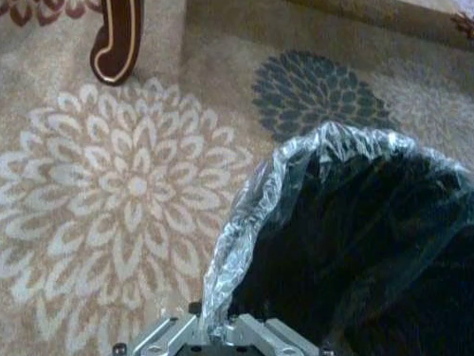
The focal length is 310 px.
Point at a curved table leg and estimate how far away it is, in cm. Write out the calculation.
Pixel: (115, 50)
Edges: (101, 28), (141, 32)
Apparent size = √((141 - 101)² + (32 - 28)²) = 40 px
True size ≈ 7.2 cm
Depth = focal length × true size / apparent size = 310 × 7.2 / 40 = 55.8 cm
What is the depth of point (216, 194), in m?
0.530
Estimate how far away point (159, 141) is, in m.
0.561
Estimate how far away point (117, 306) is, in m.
0.410
